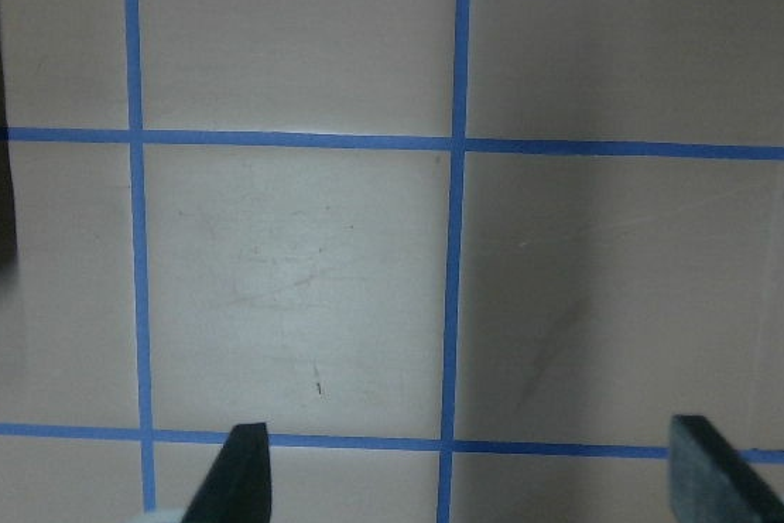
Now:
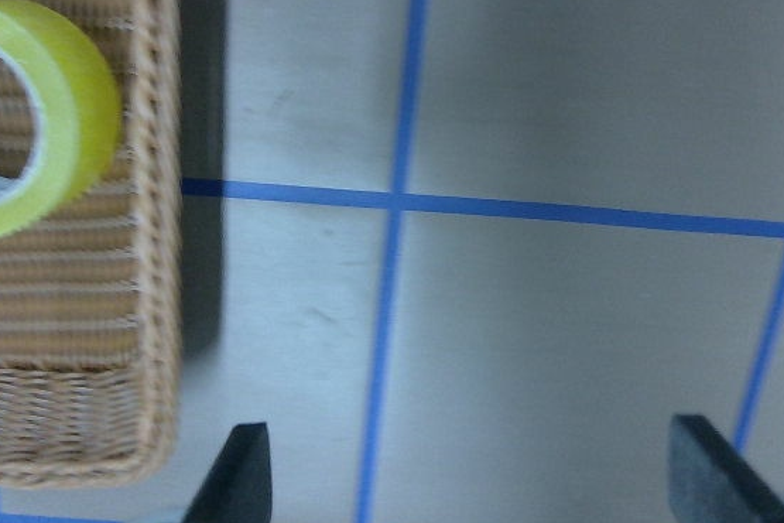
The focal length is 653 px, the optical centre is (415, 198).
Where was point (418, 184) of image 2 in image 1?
[150, 121]
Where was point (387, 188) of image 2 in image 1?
[128, 127]
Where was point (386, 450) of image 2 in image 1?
[152, 349]
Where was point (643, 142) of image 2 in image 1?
[317, 77]
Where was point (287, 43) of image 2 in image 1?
[42, 19]
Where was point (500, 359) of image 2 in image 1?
[234, 265]
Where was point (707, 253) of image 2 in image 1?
[385, 166]
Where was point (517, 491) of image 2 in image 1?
[265, 384]
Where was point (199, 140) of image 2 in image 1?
out of view
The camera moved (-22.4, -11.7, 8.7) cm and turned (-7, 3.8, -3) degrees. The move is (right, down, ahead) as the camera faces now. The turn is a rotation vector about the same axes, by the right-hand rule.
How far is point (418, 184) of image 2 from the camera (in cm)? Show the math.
Match in image 1: (150, 121)
Lens distortion: small
Without the rotation = (150, 121) rotated by (7, -3.8, 3) degrees = (98, 19)
Parallax in x = 98 - 418 = -320 px
Pixels from centre = 98 - 415 = -317 px
Depth = (focal length * move right - pixels from centre * move ahead) / parallax = (653 * (-22.4) - (-317) * 8.7) / (-320) = (-14627.2 - (-2757.9)) / (-320) = -11869.3 / (-320) = 37.1 cm
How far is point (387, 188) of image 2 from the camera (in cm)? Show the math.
Match in image 1: (128, 127)
Lens distortion: small
Without the rotation = (128, 127) rotated by (7, -3.8, 3) degrees = (74, 24)
Parallax in x = 74 - 387 = -313 px
Pixels from centre = 74 - 415 = -341 px
Depth = (focal length * move right - pixels from centre * move ahead) / parallax = (653 * (-22.4) - (-341) * 8.7) / (-313) = (-14627.2 - (-2966.7)) / (-313) = -11660.5 / (-313) = 37.3 cm
